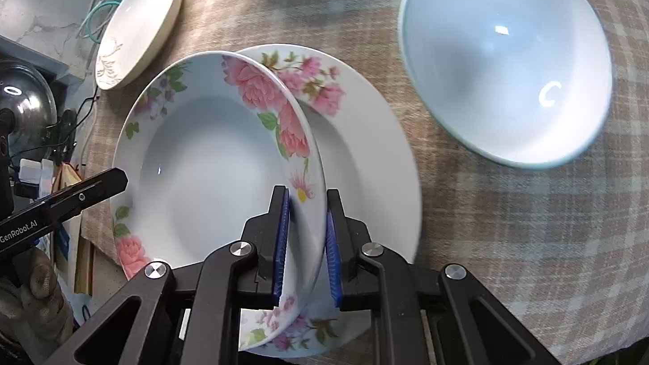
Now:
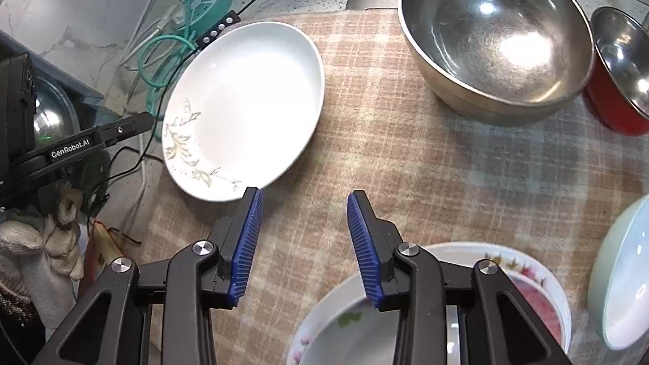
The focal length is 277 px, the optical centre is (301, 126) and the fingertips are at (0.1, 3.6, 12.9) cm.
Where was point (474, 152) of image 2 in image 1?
out of view
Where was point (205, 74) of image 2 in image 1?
[125, 16]
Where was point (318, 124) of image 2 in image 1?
[183, 19]
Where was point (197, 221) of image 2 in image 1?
[117, 118]
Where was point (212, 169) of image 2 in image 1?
[125, 75]
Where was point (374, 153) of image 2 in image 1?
[210, 22]
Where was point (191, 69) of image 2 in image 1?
[115, 16]
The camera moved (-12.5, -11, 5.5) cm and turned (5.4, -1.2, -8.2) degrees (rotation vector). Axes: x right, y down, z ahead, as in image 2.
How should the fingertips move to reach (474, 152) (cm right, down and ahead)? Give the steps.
Match in image 1: out of view, so can't triangulate
Depth by eye ≈ 17.2 cm
Right of the camera ≈ 12.5 cm
Down from the camera ≈ 1.9 cm
Offset = (right, down, depth) - fingertips = (12.5, 1.9, 17.2) - (0.1, 3.6, 12.9) = (12.4, -1.7, 4.3) cm
Would the fingertips close on that exact spot? no
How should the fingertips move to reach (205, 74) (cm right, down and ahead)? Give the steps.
Match in image 1: (125, 16)
Lens distortion: too large to triangulate
Depth by eye ≈ 29.2 cm
Right of the camera ≈ -10.7 cm
Down from the camera ≈ -5.8 cm
Offset = (right, down, depth) - fingertips = (-10.7, -5.8, 29.2) - (0.1, 3.6, 12.9) = (-10.8, -9.4, 16.3) cm
Would the fingertips close on that exact spot? no
